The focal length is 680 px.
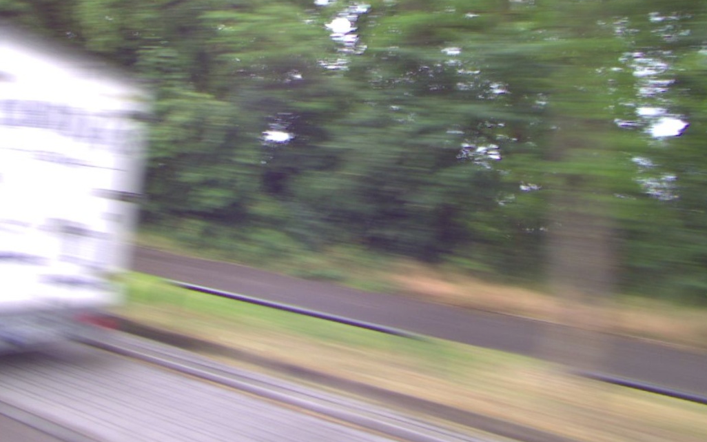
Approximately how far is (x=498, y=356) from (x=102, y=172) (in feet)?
15.1

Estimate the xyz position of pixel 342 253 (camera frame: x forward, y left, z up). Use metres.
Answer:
(13.37, 0.24, -0.60)

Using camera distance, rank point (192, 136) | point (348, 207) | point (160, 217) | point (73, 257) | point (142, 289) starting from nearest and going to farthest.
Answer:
point (73, 257) → point (142, 289) → point (348, 207) → point (192, 136) → point (160, 217)

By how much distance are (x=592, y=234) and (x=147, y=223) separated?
39.5ft

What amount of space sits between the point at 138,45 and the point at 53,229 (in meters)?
12.6

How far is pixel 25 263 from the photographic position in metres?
4.97

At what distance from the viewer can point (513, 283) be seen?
13.3m

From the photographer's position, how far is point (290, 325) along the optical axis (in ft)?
24.9

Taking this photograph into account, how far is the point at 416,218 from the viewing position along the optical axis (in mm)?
13182

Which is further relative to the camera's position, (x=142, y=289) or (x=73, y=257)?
(x=142, y=289)

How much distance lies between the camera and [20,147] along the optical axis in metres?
4.83

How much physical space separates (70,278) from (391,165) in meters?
8.15

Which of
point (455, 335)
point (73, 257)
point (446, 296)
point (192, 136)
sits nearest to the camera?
point (73, 257)

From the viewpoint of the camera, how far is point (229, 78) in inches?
623

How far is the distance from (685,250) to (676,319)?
2.00m

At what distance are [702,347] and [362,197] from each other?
230 inches

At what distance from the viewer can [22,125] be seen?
15.8 feet

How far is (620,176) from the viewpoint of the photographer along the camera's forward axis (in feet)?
20.1

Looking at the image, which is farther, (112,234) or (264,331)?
(264,331)

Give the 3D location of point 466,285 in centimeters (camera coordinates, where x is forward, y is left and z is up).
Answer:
(1194, -188, -105)

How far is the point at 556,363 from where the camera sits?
7897 mm

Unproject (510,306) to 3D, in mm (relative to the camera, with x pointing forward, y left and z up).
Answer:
(11194, -2441, -1295)

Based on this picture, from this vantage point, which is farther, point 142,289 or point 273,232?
point 273,232
